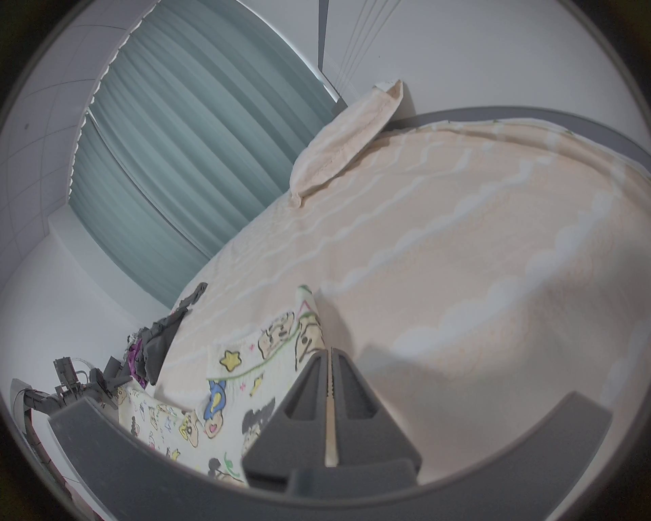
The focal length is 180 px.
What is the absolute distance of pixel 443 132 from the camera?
22.5cm

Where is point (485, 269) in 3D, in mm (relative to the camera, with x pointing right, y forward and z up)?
(92, 79, -5)

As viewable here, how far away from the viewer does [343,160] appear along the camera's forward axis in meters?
0.40

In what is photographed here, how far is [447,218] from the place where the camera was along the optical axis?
121 mm

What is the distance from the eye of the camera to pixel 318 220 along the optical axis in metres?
0.28

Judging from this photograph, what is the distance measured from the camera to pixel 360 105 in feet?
1.15

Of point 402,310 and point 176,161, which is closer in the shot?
point 402,310

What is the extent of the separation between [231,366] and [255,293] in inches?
4.63

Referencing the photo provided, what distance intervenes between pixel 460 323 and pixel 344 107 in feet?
3.70

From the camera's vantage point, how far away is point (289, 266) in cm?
23.6

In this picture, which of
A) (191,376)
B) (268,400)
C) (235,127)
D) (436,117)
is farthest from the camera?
(235,127)

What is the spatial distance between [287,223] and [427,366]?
0.37m

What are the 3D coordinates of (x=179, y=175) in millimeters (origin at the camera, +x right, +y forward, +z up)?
(-1238, 1134, 731)

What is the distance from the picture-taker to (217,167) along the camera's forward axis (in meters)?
1.15

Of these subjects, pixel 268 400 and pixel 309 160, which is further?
pixel 309 160

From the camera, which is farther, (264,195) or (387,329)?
(264,195)

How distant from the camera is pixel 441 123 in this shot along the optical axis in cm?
22.7

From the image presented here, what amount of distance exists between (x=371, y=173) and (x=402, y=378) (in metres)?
0.31

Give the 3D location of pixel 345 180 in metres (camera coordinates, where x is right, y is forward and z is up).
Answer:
(0.044, 0.352, 0.170)

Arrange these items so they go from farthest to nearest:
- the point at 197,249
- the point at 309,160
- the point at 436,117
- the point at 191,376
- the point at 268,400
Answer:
the point at 197,249 > the point at 309,160 > the point at 436,117 > the point at 191,376 > the point at 268,400

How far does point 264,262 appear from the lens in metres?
0.31

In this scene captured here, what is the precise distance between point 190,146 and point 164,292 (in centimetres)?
196.4

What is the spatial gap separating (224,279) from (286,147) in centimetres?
112.1
